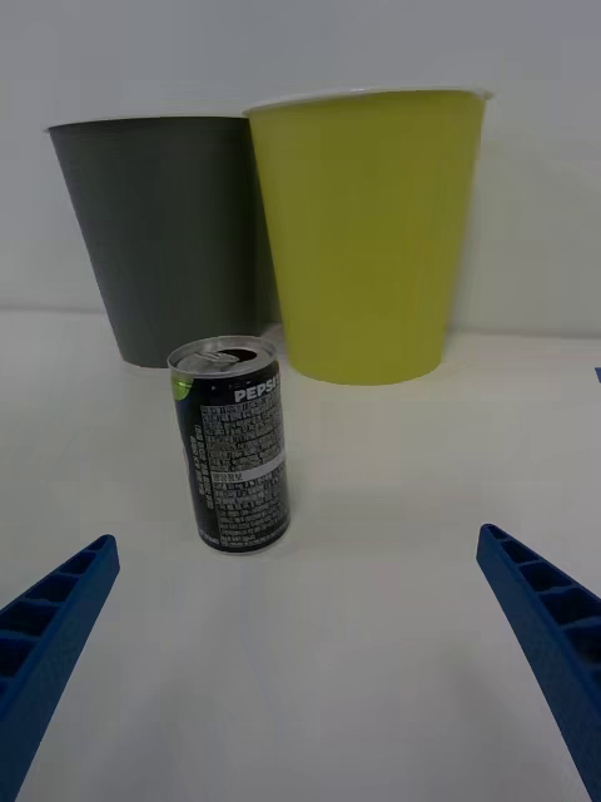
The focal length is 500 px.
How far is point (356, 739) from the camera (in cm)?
17.1
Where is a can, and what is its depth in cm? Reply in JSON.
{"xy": [232, 442], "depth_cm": 22.6}
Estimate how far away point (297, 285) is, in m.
0.42
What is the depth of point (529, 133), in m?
0.47
